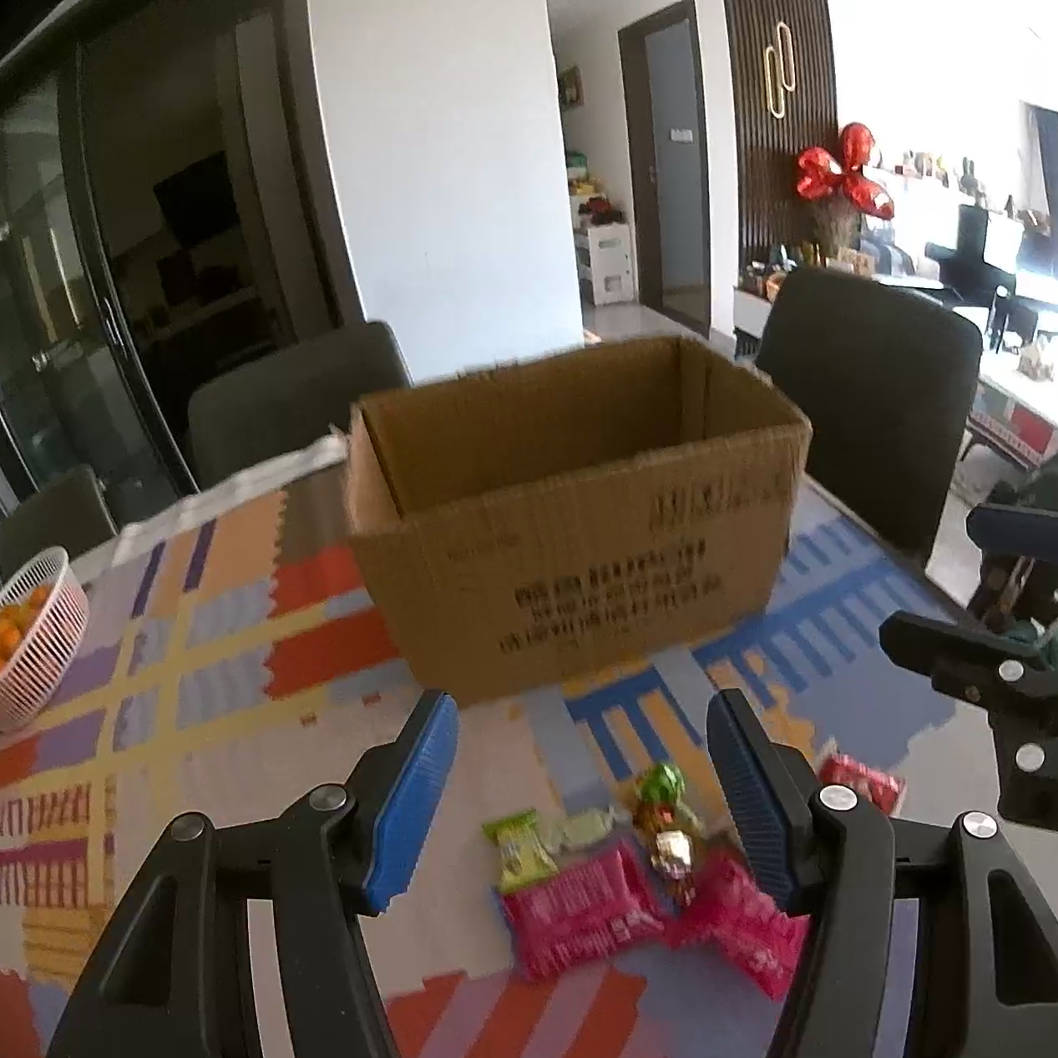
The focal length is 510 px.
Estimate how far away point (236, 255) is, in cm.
217.5
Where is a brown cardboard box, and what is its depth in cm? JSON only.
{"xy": [580, 510], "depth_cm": 22.0}
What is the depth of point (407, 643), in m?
0.25
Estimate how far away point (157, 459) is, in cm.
115.3
